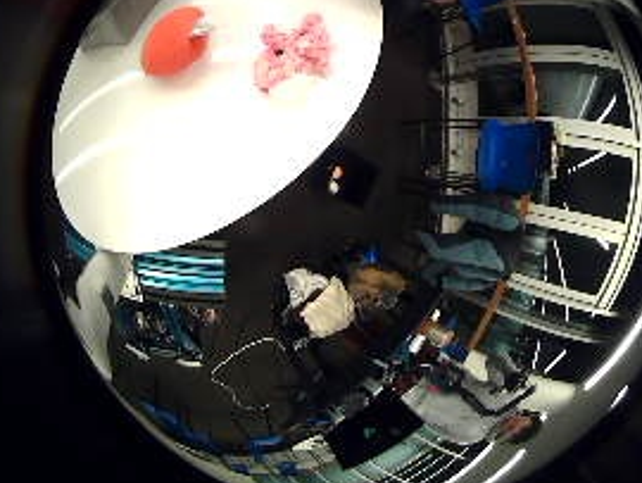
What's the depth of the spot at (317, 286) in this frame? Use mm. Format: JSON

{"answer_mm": 1102}

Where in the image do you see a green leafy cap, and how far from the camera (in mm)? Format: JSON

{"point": null, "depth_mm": null}

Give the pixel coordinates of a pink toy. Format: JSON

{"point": [293, 53]}

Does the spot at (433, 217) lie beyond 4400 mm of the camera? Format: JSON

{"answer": false}

